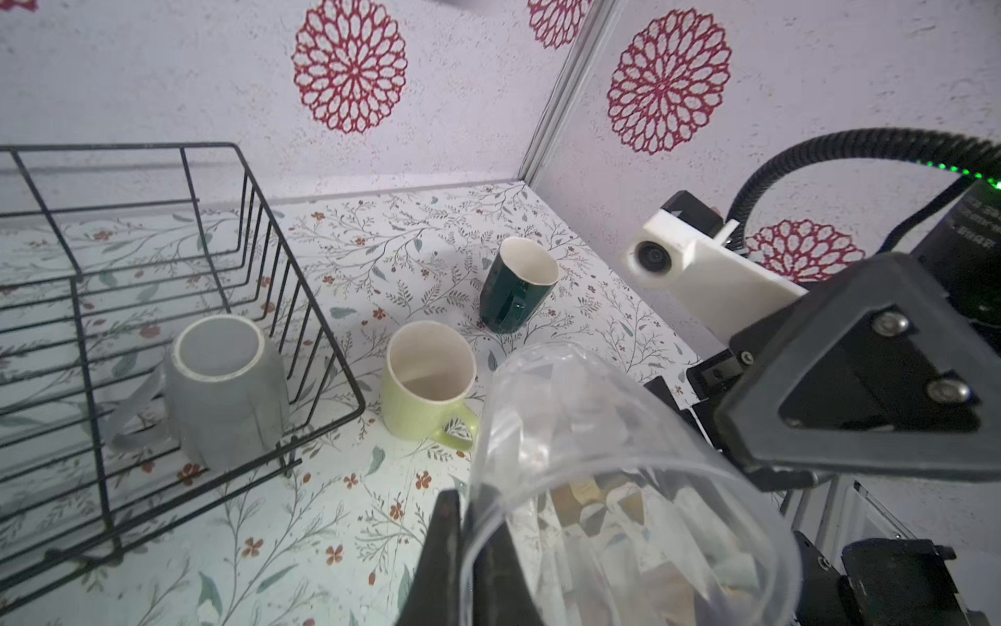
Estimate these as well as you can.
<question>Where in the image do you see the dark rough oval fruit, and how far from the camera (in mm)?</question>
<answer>I don't see a dark rough oval fruit.</answer>
<question>Find a dark teal mug and give the pixel.</question>
<answer>(517,293)</answer>
